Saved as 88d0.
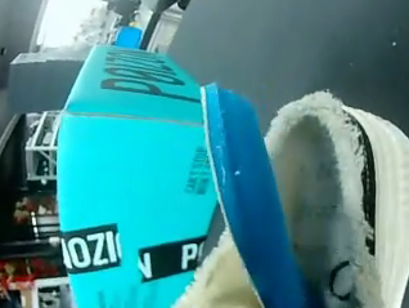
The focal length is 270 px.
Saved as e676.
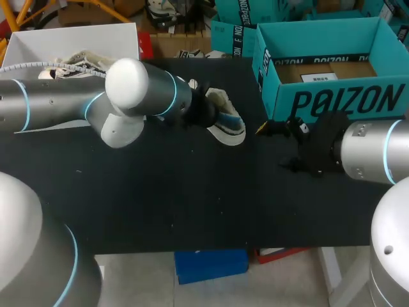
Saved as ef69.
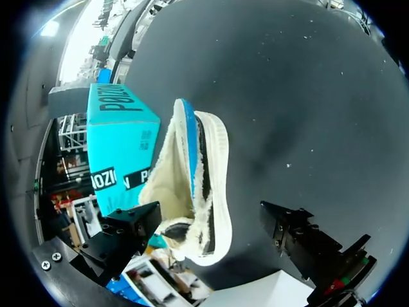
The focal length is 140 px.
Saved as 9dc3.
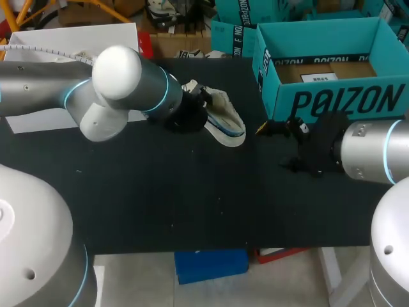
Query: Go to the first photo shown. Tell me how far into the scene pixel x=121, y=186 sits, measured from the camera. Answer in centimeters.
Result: Somewhere near 22.0 centimeters.
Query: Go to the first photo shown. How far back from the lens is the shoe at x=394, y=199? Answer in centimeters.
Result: Looks like 9.0 centimeters.
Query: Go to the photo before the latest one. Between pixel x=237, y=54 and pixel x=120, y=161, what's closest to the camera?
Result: Pixel x=237, y=54 is closest.
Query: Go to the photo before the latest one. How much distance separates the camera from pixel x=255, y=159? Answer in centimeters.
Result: Roughly 16.0 centimeters from the viewpoint.
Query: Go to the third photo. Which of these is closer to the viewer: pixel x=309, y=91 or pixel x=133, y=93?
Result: That would be pixel x=309, y=91.
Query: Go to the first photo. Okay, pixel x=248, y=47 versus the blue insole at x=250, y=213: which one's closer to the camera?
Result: The blue insole at x=250, y=213 is in front.
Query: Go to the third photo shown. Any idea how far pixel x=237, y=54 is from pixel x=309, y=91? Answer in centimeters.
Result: My estimate is 11.0 centimeters.
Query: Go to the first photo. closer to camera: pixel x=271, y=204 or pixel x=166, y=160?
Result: Should be pixel x=271, y=204.
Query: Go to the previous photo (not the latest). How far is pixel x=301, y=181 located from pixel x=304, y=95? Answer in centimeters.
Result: The distance is about 9.8 centimeters.
